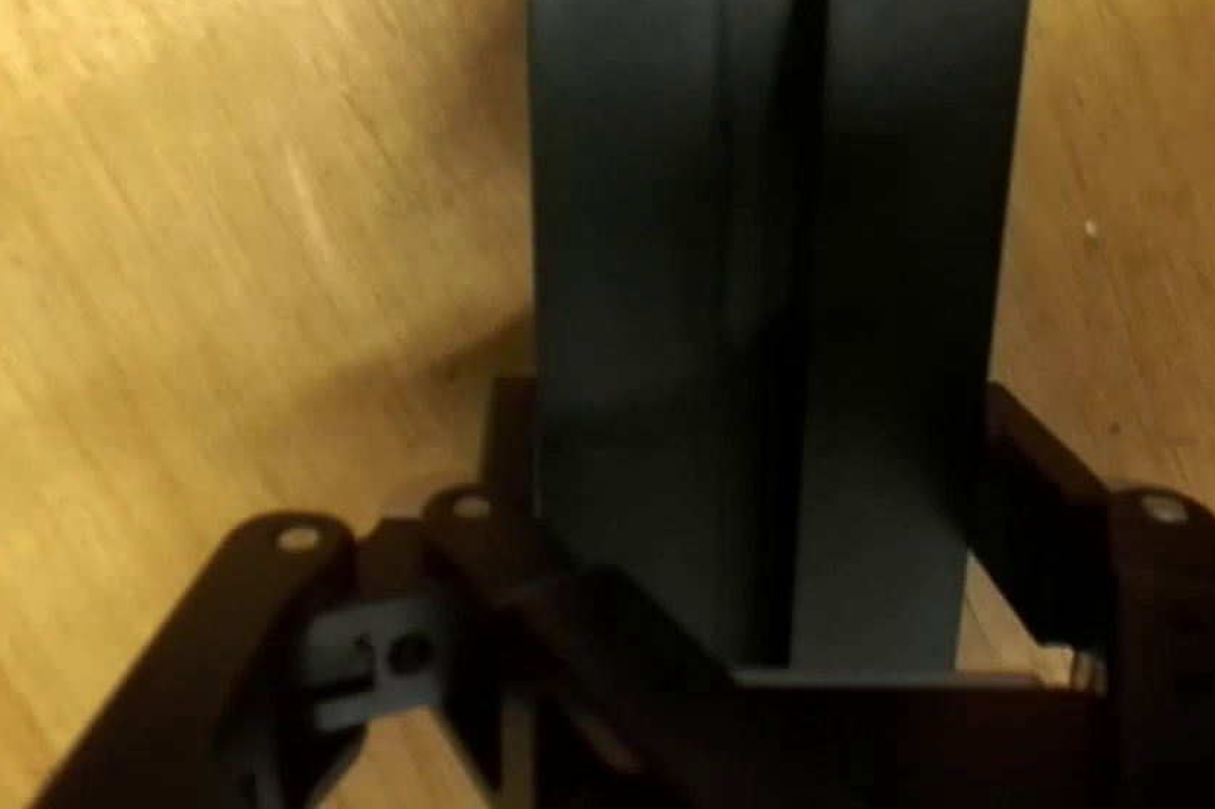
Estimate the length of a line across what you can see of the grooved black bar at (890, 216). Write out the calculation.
Physical size ≈ 2.5 cm
Endpoints: (814, 210), (1002, 226)
Size in pixels = sqrt((1002 - 814)^2 + (226 - 210)^2) = 189 px
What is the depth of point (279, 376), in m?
0.21
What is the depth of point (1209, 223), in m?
0.22
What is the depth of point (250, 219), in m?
0.21
